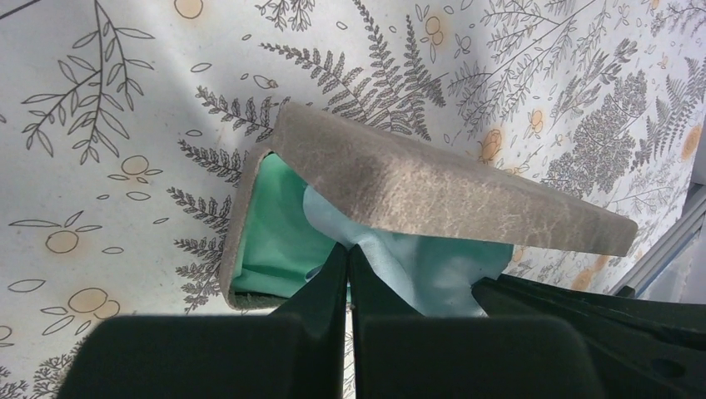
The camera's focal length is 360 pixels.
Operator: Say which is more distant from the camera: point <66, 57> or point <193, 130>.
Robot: point <193, 130>
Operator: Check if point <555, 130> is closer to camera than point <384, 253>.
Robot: no
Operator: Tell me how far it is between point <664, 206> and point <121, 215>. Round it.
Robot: 55 centimetres
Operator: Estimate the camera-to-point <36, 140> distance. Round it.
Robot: 11 centimetres
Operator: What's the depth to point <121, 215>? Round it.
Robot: 12 centimetres
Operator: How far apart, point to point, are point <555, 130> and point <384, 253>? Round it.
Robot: 18 centimetres
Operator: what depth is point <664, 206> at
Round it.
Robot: 43 centimetres
